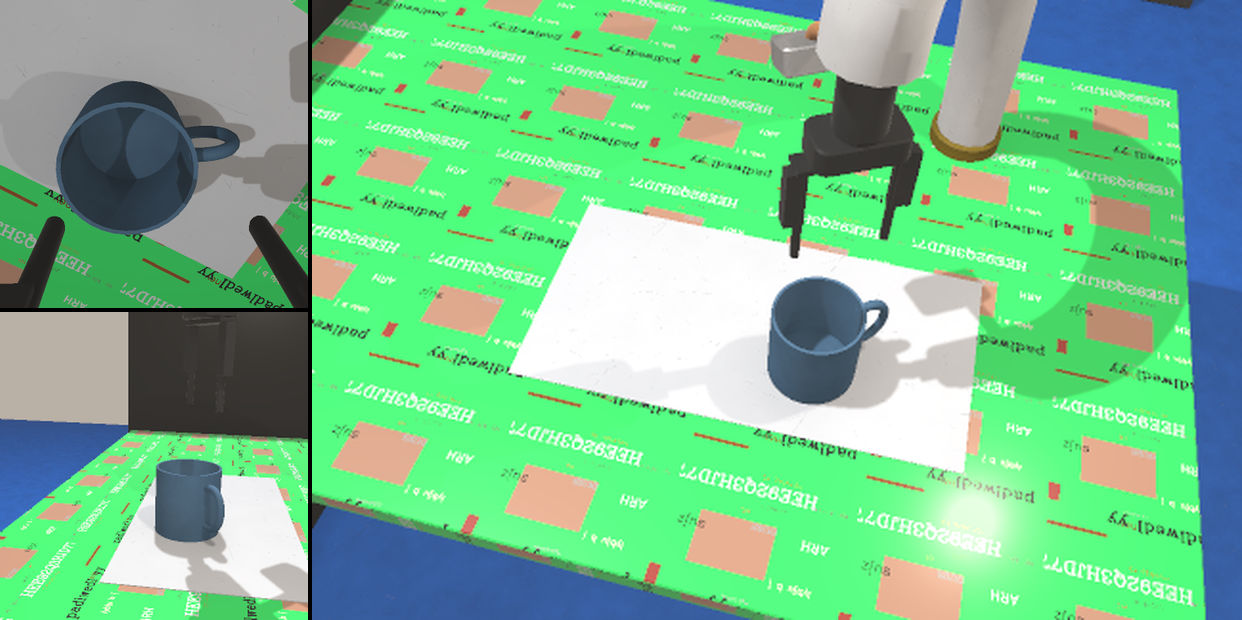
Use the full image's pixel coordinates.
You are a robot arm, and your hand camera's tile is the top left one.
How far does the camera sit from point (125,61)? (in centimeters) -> ~30.3 centimeters
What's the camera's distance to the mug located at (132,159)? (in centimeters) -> ~32.7 centimeters
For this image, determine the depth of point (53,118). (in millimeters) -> ~315 millimeters
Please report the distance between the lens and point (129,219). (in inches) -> ~10.4 inches
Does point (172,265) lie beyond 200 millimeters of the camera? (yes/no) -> yes
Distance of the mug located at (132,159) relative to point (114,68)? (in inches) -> ~3.2 inches
